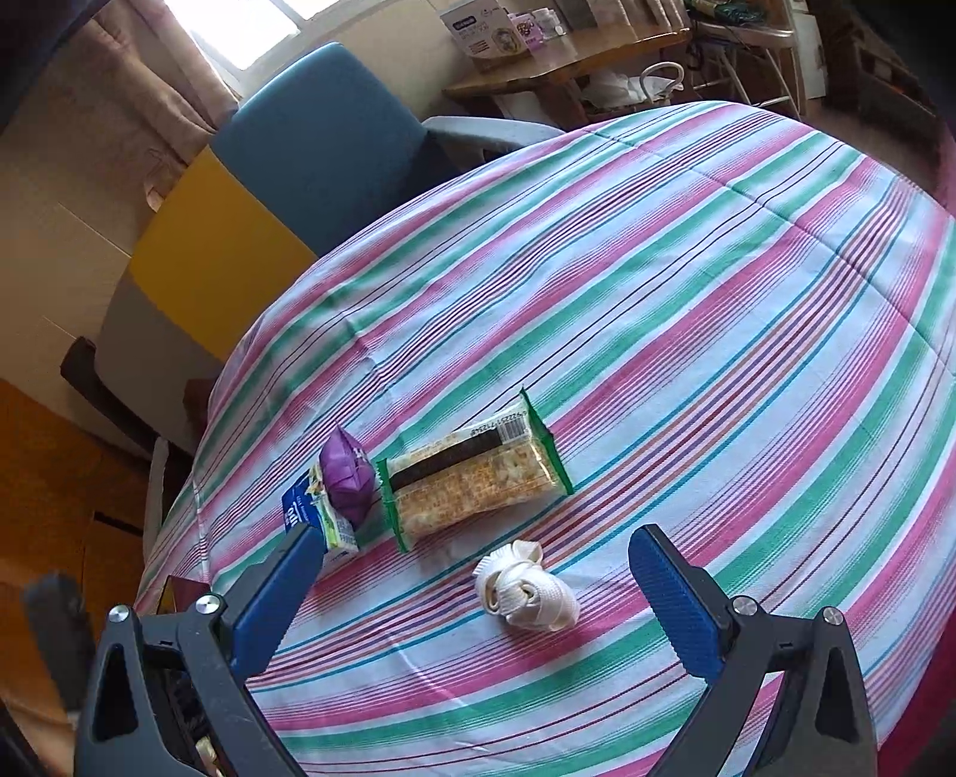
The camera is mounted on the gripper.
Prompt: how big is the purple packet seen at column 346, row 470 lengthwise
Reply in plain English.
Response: Taking its longest dimension, the purple packet seen at column 346, row 470 measures about 5.7 cm.

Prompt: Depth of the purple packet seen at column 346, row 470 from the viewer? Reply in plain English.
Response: The purple packet seen at column 346, row 470 sits 22.5 cm from the camera.

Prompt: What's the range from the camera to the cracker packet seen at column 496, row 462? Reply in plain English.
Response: The cracker packet seen at column 496, row 462 appears at a camera distance of 18.5 cm.

